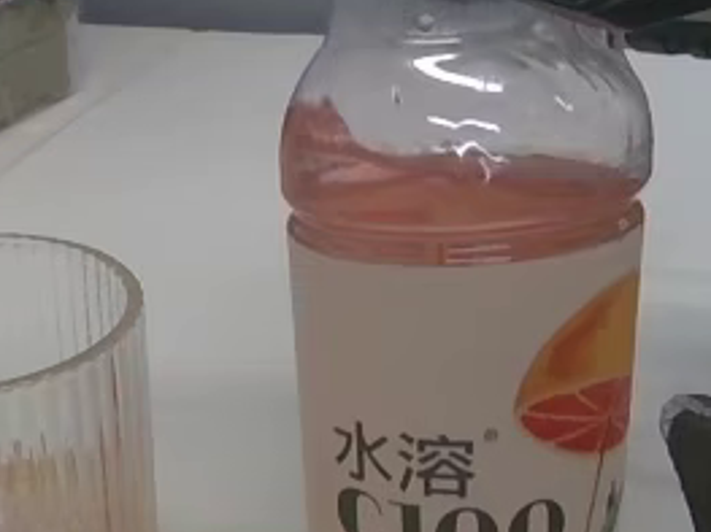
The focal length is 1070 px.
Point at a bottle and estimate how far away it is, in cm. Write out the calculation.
Pixel: (469, 128)
Opposite edges: (293, 248), (639, 248)
Span in pixels = 639 - 293 = 346 px
Real span ≈ 5.7 cm
Depth = focal length · real span / span in pixels = 1070 · 5.7 / 346 = 17.6 cm
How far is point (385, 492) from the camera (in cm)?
19.0
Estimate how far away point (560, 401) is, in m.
0.177
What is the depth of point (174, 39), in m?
0.777
